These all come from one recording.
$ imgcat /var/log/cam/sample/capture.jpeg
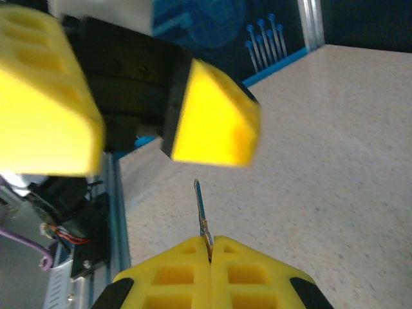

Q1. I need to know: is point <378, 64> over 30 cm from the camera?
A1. Yes.

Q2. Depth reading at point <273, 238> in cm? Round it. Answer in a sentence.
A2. Seen from the camera, point <273, 238> lies at a depth of 34 cm.

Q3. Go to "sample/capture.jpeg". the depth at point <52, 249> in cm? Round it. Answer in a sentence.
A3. Point <52, 249> has a depth from the camera of 49 cm.

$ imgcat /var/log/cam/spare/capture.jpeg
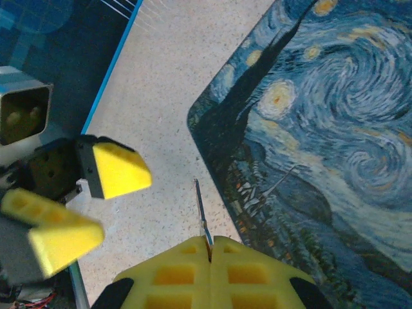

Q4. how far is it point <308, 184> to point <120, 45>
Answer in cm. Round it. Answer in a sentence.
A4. A string stretched from point <308, 184> to point <120, 45> would measure 70 cm.

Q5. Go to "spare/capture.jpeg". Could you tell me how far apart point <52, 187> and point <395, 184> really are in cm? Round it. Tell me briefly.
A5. Straight-line distance, point <52, 187> to point <395, 184>: 24 cm.

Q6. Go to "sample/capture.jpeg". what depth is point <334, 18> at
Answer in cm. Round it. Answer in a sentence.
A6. Seen from the camera, point <334, 18> lies at a depth of 71 cm.

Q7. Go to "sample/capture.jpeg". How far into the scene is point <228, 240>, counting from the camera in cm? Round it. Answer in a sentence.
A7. From where the picture was taken, point <228, 240> is about 9 cm away.

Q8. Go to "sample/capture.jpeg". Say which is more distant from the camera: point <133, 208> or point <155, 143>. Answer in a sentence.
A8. For point <133, 208> versus point <155, 143>, the deeper object is point <155, 143>.

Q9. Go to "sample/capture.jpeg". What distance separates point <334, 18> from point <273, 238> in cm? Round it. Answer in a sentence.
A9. The real-world distance between point <334, 18> and point <273, 238> is approximately 68 cm.

